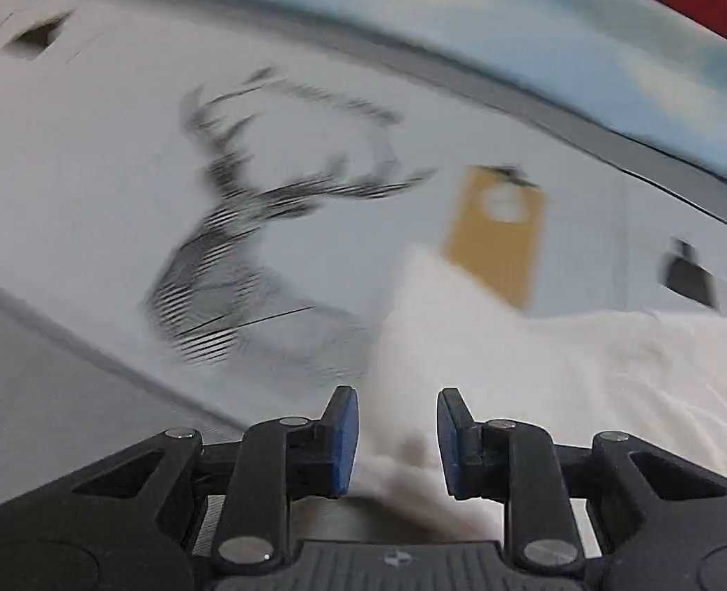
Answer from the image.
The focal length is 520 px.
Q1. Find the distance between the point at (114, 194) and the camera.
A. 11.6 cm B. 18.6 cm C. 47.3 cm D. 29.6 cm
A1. D

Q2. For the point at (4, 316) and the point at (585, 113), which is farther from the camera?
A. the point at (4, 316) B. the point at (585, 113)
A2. B

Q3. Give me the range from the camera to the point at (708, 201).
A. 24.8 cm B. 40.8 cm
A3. B

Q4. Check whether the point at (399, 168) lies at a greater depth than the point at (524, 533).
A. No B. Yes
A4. B

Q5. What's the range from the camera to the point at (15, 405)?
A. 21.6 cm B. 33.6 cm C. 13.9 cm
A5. A

